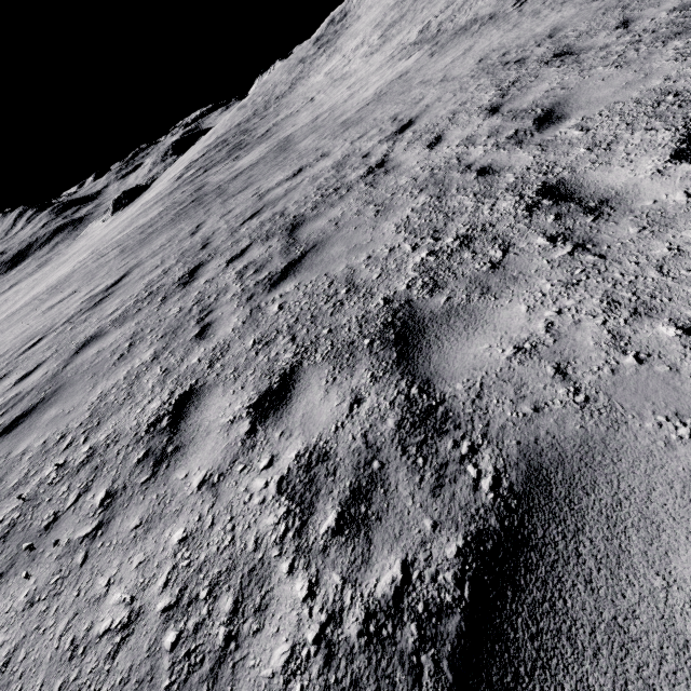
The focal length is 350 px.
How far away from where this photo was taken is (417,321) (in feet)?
9.06

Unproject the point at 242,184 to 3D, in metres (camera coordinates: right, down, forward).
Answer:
(-3.67, -5.74, 12.30)

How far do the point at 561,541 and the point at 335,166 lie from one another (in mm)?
8604

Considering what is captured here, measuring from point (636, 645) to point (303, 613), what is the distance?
1.22 meters

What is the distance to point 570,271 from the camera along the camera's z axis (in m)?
2.49

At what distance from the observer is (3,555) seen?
265cm

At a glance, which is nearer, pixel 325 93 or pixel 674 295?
pixel 674 295

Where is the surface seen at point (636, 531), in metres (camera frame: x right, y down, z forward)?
(1.09, 0.70, 1.30)

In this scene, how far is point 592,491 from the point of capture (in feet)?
4.75

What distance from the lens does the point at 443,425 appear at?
1.96 meters

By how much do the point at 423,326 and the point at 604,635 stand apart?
1912 mm

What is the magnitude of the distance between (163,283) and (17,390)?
2825 millimetres

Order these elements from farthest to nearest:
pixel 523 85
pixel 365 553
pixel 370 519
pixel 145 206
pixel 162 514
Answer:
pixel 145 206 → pixel 523 85 → pixel 162 514 → pixel 370 519 → pixel 365 553

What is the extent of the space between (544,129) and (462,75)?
6.63m

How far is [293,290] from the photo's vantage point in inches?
161

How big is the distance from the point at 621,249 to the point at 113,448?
4.42 m

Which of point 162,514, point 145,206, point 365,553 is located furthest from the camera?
point 145,206

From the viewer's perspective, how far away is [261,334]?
362 cm

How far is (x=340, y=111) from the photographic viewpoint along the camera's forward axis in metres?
15.3

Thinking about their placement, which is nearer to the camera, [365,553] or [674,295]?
[365,553]

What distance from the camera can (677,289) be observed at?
201cm

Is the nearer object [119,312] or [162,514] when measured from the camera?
[162,514]

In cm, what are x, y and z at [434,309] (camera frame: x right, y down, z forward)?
(72, -29, 279)
